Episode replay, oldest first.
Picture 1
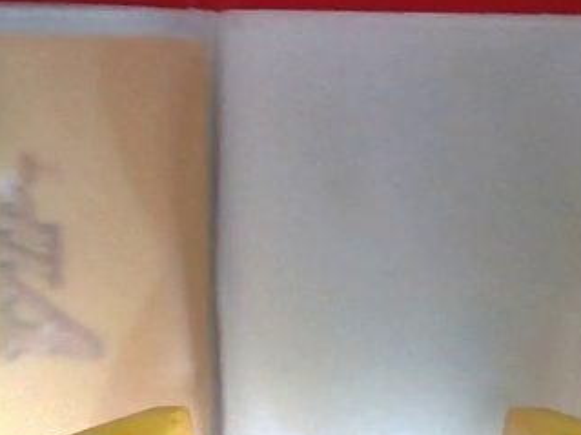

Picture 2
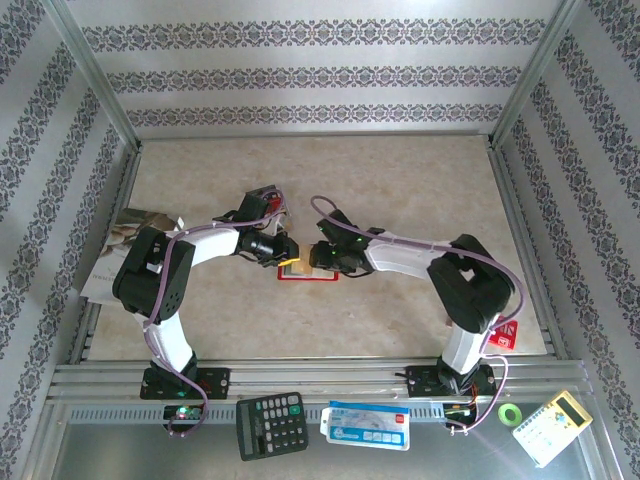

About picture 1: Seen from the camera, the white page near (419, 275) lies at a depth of 103 millimetres.
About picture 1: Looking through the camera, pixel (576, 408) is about 98 millimetres away.
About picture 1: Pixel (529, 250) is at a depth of 96 millimetres.
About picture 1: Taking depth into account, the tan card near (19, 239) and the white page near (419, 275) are 65 millimetres apart.
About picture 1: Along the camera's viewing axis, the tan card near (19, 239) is 121 millimetres out.
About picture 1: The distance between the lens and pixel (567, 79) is 91 millimetres.
